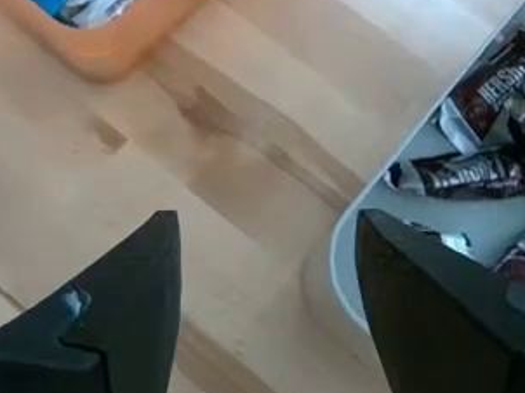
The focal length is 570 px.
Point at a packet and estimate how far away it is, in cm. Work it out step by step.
Position in the image: (489, 174)
Endpoints: (459, 155), (464, 198)
Apparent span = sqrt((464 - 459)^2 + (198 - 155)^2) = 43 px
Real span ≈ 2.0 cm
Depth = focal length * real span / apparent span = 570 * 2.0 / 43 = 26.5 cm
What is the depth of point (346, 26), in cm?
29.9
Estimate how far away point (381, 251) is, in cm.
9.6
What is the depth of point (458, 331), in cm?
7.3
